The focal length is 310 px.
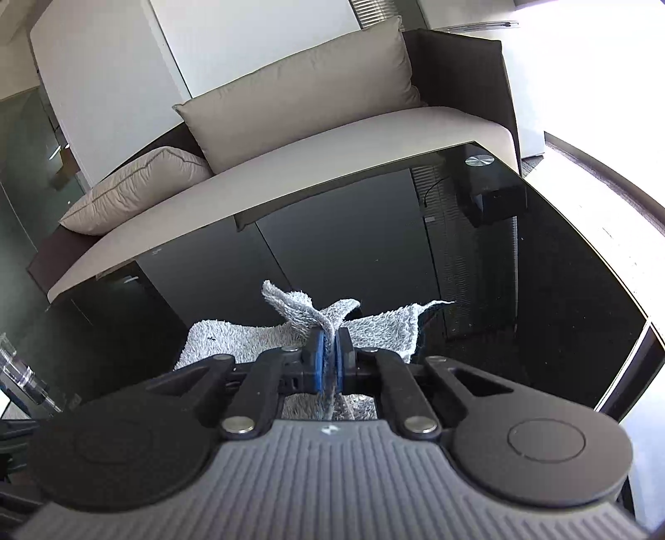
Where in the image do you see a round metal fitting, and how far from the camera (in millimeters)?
(478, 161), 340 millimeters

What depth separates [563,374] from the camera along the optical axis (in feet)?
0.38

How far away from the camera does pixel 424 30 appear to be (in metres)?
0.87

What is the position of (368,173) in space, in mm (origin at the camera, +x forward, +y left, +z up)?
(423, -53, 127)

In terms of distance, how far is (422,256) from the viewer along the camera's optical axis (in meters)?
0.24

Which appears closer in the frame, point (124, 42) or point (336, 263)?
point (336, 263)

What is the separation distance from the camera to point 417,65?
0.97m

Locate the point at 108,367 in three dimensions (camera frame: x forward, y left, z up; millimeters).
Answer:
(271, 254, -119)

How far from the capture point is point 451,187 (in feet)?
1.02

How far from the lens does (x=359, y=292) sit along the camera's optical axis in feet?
0.75

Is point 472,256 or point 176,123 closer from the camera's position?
point 472,256

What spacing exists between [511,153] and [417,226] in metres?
0.46

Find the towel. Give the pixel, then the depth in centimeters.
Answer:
(316, 318), 15.8 centimeters

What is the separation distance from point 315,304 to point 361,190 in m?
0.20

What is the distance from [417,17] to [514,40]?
45.0cm

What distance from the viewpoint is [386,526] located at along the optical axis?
0.113 ft

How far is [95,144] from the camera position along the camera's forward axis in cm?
144.5

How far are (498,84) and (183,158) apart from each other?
1.18 meters

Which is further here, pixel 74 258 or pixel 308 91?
pixel 74 258
